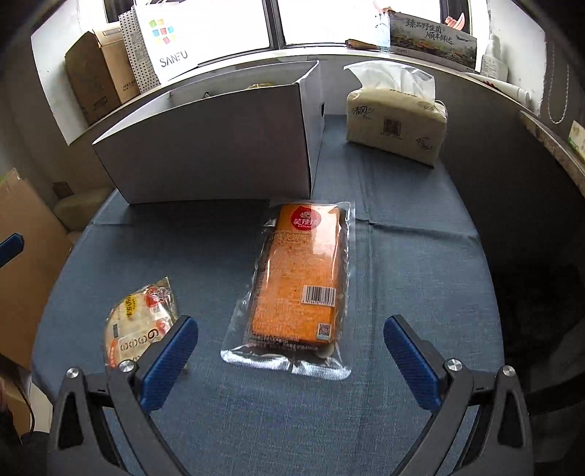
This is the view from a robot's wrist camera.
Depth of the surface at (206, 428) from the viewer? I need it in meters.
I'd estimate 0.113 meters.
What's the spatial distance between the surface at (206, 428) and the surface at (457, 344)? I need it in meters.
approx 0.190 meters
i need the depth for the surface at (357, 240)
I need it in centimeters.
The surface at (357, 240) sits about 18.8 centimeters away.
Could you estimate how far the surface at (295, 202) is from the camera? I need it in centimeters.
22.2 centimeters or so.
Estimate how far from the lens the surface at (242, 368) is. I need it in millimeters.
About 139 millimeters from the camera.
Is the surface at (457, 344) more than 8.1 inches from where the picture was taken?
No
